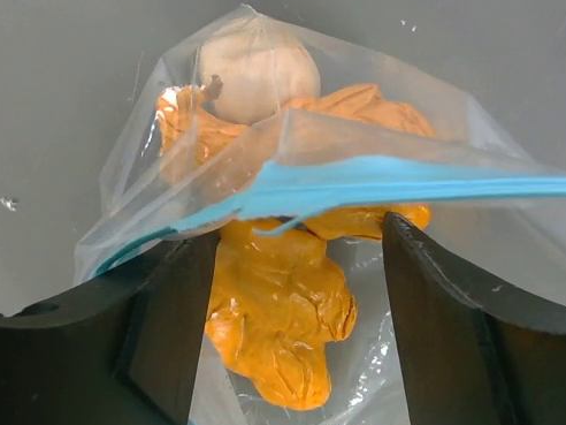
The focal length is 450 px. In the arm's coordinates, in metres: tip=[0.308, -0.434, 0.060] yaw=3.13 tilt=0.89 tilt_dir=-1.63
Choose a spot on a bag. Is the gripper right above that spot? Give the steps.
Bag: at (264, 119)
Going straight down, the gripper lands at: (297, 223)
Offset right in the image ~ -0.011 m
Offset up in the image ~ 0.035 m
Image right, in the arm's axes = (cos(yaw), sin(yaw)) = (cos(3.13), sin(3.13)) = (-1.000, 0.012)
Image up, in the arm's axes = (-sin(yaw), cos(yaw)) = (-0.012, -1.000)
Move = offset right * image right + offset up * image up = -0.011 * (-1.000, 0.012) + 0.035 * (-0.012, -1.000) = (0.011, -0.035) m
Target = tip + move = (0.308, -0.434) + (0.011, -0.035) = (0.319, -0.469) m
Distance to move = sqrt(0.011**2 + (-0.035)**2) = 0.037 m
Lined up (within 0.02 m)? 0.037 >= 0.02, so no
